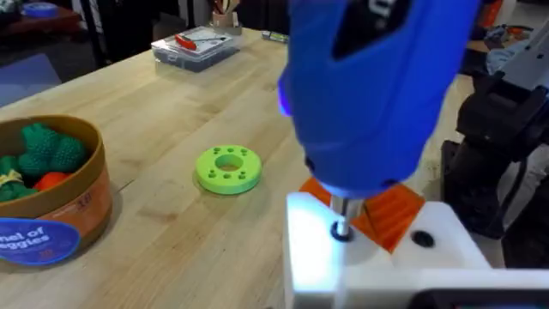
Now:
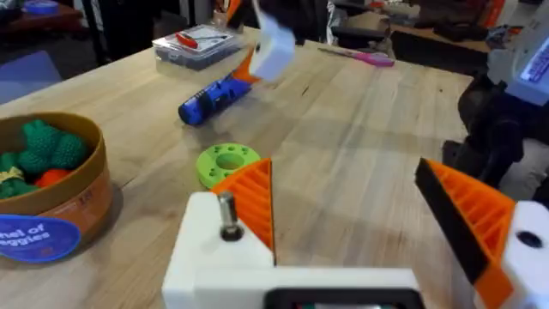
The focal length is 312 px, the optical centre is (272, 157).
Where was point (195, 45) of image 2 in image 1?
[193, 47]
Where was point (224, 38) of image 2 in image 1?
[223, 39]
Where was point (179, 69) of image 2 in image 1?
[178, 71]
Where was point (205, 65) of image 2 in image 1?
[204, 67]
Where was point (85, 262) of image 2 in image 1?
[85, 264]
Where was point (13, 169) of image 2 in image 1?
[12, 172]
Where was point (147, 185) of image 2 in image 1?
[146, 187]
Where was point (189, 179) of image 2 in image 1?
[188, 181]
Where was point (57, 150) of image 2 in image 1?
[56, 153]
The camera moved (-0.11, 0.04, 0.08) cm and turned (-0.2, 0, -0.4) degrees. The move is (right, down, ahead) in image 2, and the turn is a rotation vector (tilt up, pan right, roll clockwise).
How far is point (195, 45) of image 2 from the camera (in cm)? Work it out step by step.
In image 1: (193, 47)
Lens distortion: small
Corrected for the turn = (193, 47) rotated by (0.2, 0, 0.4) degrees = (194, 45)
Parallax in x = 194 - 195 = -1 px, too small to triangulate
Estimated depth ~ 70.8 cm
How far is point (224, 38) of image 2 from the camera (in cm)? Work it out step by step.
In image 1: (223, 39)
Lens distortion: small
Corrected for the turn = (223, 39) rotated by (0.2, 0, 0.4) degrees = (224, 37)
Parallax in y = 37 - 38 = -1 px, too small to triangulate
Estimated depth ~ 77.5 cm
